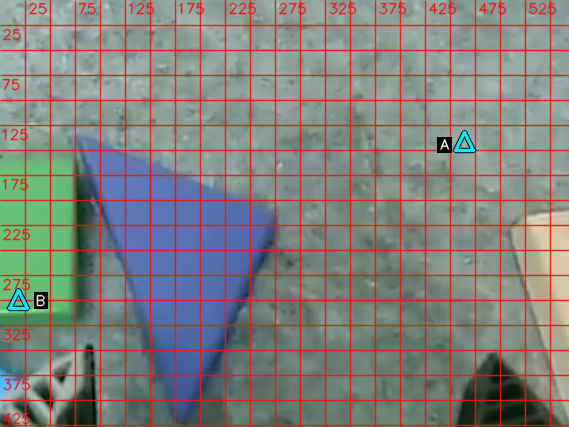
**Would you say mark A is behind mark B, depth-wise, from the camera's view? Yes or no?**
Yes.

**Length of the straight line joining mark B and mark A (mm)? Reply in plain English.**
It comes to 113 mm.

